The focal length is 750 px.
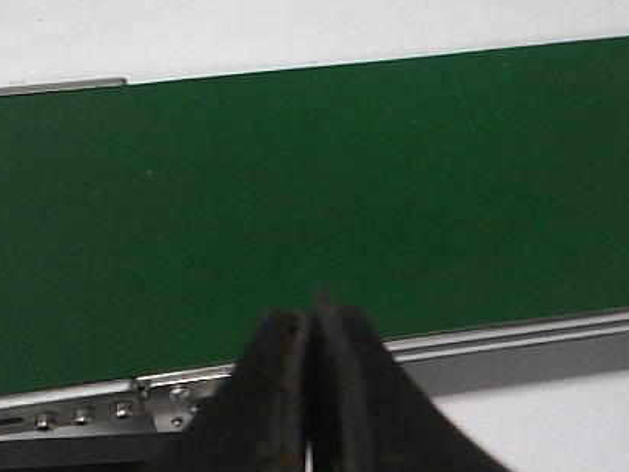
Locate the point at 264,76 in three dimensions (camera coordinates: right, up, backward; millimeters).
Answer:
(-25, 80, -372)

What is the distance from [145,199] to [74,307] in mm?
57

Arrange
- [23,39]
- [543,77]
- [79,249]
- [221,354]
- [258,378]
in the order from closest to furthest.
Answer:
1. [258,378]
2. [221,354]
3. [79,249]
4. [543,77]
5. [23,39]

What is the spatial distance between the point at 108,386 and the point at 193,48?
10.11 inches

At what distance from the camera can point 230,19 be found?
0.490 m

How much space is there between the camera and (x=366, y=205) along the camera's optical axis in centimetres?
33.5

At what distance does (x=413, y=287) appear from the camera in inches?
12.42

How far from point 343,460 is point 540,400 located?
300mm

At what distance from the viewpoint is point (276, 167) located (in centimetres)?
34.5

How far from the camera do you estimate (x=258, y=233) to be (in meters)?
0.326

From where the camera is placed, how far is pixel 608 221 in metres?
0.336

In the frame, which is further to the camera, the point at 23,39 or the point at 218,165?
the point at 23,39

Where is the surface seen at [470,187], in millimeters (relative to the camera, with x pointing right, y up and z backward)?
(71, 22, -343)

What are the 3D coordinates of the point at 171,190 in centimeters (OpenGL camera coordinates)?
(-6.4, 2.0, -33.5)

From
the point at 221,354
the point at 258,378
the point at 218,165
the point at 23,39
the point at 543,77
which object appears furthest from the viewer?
the point at 23,39

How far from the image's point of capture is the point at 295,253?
32.1 cm

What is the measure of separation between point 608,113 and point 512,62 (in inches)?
2.08

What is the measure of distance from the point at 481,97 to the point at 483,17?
0.156 meters

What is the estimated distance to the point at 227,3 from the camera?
1.634 feet

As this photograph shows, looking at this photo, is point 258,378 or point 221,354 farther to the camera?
point 221,354

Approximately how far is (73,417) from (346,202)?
0.463 feet

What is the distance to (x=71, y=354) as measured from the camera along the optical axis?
29.4cm

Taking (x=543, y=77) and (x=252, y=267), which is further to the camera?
(x=543, y=77)
